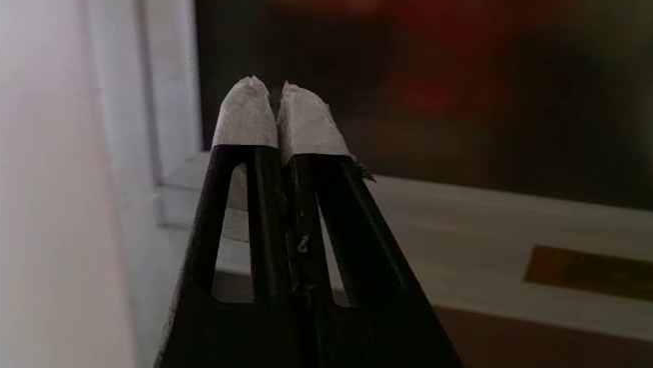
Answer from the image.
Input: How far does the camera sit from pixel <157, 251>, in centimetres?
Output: 51.3 cm
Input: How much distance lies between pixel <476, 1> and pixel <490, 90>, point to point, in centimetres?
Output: 5.7 cm
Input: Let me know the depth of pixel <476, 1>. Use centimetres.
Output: 39.2 cm
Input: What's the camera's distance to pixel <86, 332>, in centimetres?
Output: 95.2 cm
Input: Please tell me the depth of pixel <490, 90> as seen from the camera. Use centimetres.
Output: 41.7 cm
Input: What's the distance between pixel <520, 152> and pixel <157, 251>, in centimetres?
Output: 27.8 cm
